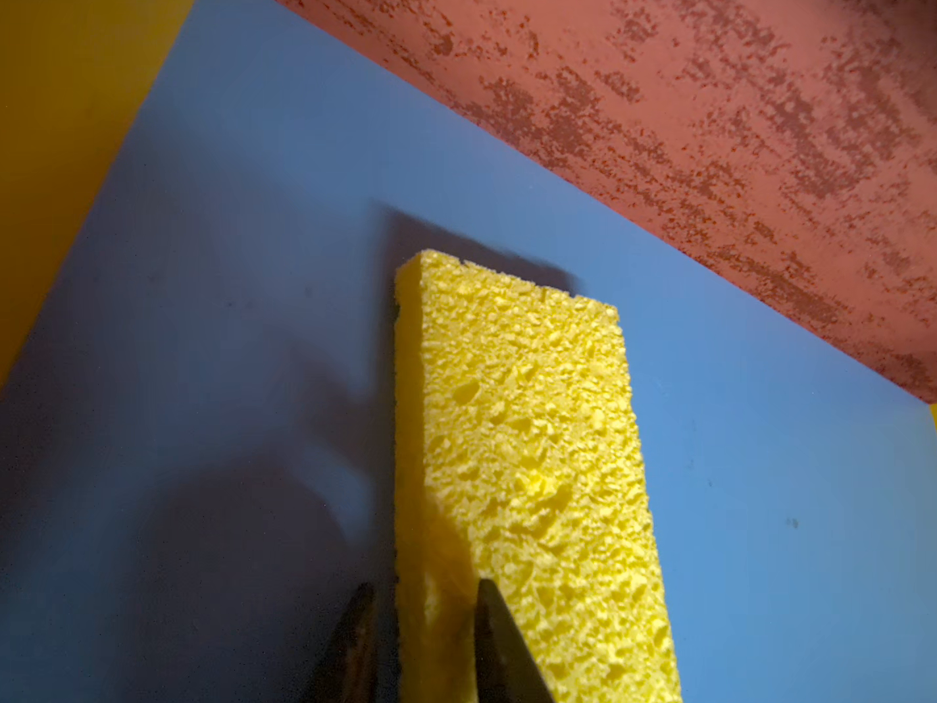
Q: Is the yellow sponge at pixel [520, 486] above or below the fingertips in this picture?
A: above
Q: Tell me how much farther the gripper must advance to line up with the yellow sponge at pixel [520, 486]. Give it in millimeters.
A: 20 mm
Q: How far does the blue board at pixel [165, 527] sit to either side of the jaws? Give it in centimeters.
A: left by 5.1 cm
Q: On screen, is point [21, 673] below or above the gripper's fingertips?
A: below
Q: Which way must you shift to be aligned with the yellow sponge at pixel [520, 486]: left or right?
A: right
